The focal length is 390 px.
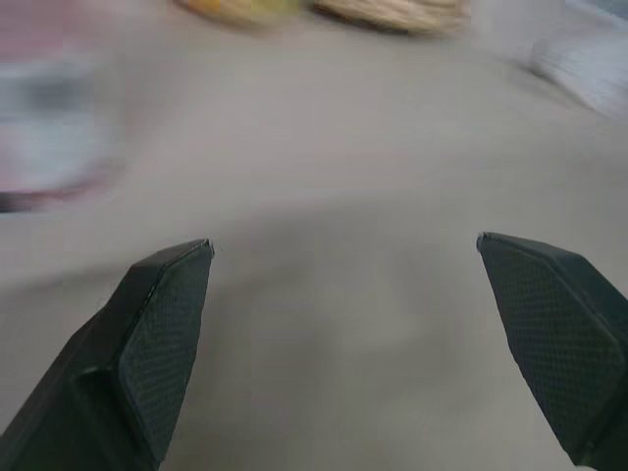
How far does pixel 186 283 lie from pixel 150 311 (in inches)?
0.60

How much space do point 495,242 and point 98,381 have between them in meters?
0.086

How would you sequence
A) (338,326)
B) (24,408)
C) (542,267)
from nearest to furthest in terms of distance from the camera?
(24,408) → (542,267) → (338,326)

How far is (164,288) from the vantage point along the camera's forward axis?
0.071 meters

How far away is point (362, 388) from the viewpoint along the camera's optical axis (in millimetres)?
113

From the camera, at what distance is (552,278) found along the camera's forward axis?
72mm

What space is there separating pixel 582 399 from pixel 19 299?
0.441 feet

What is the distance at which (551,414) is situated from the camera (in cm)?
7.1

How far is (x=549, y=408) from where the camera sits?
7.2 centimetres

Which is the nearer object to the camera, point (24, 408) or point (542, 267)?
point (24, 408)

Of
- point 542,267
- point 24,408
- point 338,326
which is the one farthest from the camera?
point 338,326

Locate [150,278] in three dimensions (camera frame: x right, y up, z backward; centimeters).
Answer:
(-3.0, -0.8, -7.1)

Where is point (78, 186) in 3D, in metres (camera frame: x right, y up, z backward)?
(-0.091, 0.019, -0.148)

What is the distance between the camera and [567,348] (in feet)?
0.221

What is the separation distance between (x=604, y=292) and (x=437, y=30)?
1.148ft

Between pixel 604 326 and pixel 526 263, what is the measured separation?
2.2 centimetres

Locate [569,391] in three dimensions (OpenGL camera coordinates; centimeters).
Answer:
(4.5, -2.7, -6.7)

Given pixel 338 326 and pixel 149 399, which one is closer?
pixel 149 399

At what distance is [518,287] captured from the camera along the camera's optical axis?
83 millimetres

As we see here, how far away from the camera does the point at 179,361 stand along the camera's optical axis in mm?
76

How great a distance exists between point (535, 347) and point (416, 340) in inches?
2.08

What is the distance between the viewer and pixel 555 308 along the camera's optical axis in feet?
0.232
